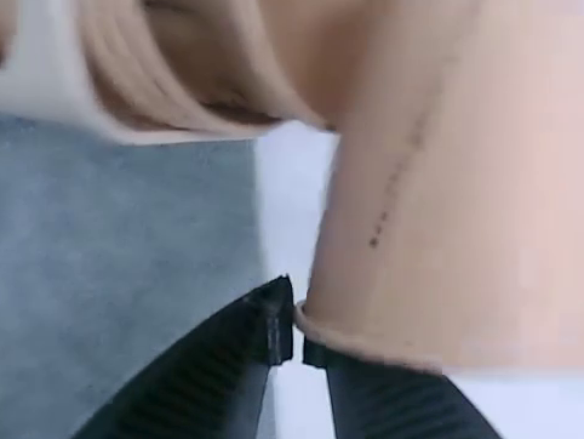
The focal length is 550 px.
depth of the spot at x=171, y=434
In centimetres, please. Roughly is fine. About 9 cm
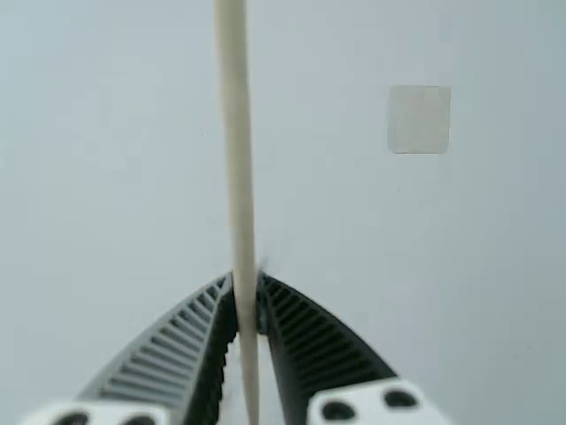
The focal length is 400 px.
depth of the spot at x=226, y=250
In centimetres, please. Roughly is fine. About 35 cm
